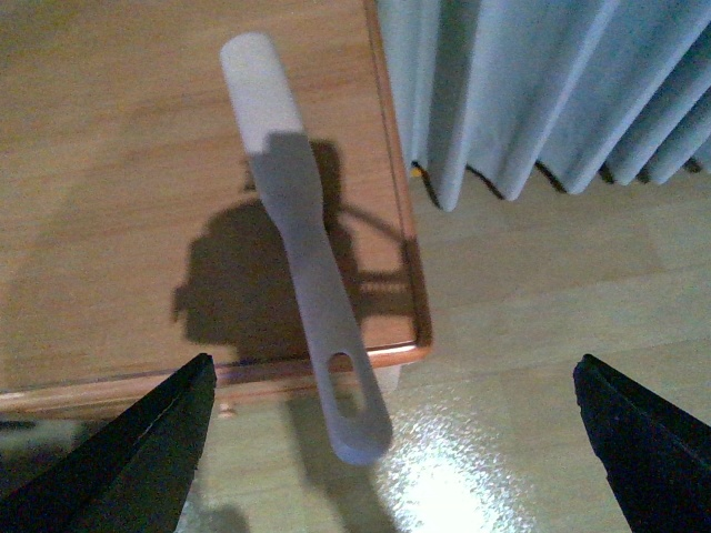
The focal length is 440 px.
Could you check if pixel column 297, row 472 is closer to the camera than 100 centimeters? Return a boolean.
true

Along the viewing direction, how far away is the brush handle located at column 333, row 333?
approx. 19.6 centimeters

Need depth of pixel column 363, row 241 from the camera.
approx. 29.8 centimeters

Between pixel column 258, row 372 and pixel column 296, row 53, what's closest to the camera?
pixel column 258, row 372

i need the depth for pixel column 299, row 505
approx. 72.6 centimeters

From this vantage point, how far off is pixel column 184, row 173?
approx. 31.3 centimeters

